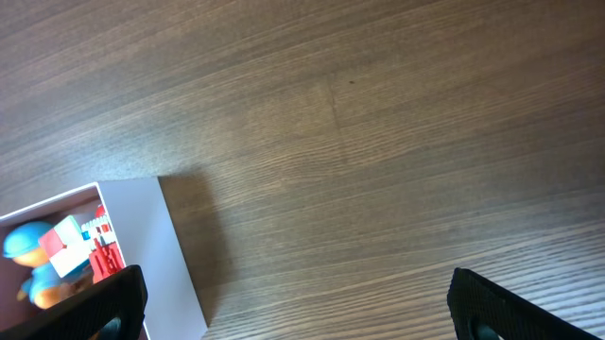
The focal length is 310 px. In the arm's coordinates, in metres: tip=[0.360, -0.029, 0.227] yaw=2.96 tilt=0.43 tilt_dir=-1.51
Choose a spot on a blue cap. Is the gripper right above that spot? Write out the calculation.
Blue cap: at (22, 244)
Going straight down, the gripper lands at: (324, 198)
Error right in the image: about -0.326 m
Error up in the image: about -0.053 m
Image right, in the arm's axes = (cos(yaw), sin(yaw)) = (cos(2.96), sin(2.96)) = (-0.984, 0.181)
Image up, in the arm's axes = (-sin(yaw), cos(yaw)) = (-0.181, -0.984)
Move = error right * image right + error up * image up = -0.326 * (-0.984, 0.181) + (-0.053) * (-0.181, -0.984) = (0.330, -0.007) m
Goal = tip + move = (0.360, -0.029) + (0.330, -0.007) = (0.690, -0.036) m
Distance to move = sqrt(0.330^2 + (-0.007)^2) = 0.330 m
Lined up (within 0.02 m)? 0.330 >= 0.02, so no
